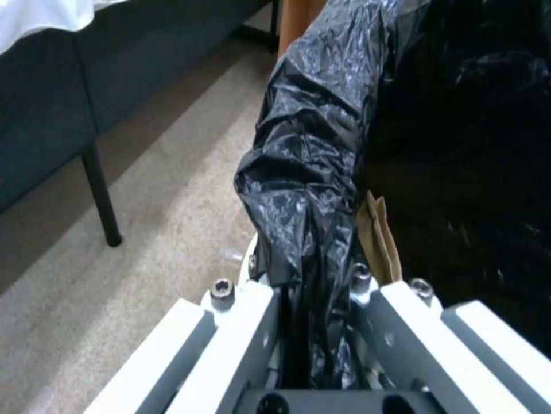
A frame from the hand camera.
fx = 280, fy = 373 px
Operator: how far the surface at (74, 126) from the surface at (252, 68)
Answer in meters. Just the number.
Robot: 0.861
Operator: Looking at this photo, what's the depth of the surface at (78, 111) in meters? Just the number.
Robot: 0.381
Operator: Could you tell me how far apart the surface at (78, 111) and the surface at (167, 268) really are in meters? Just the number.
Robot: 0.252
Operator: What's the depth to the surface at (74, 126) in meters? Just the number.
Robot: 0.382
